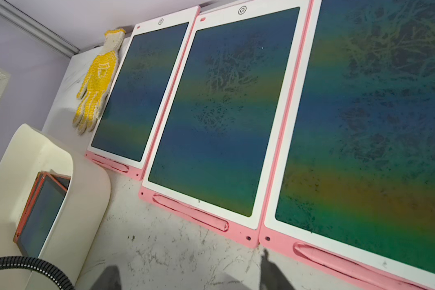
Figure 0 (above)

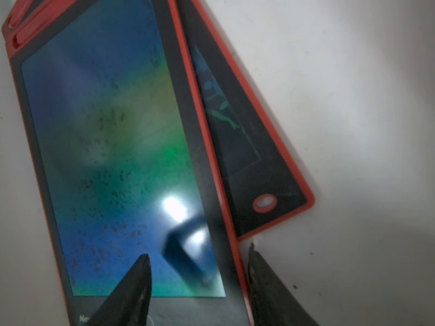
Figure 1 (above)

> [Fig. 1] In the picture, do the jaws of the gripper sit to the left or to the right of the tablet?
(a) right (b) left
a
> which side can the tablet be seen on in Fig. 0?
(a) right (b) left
b
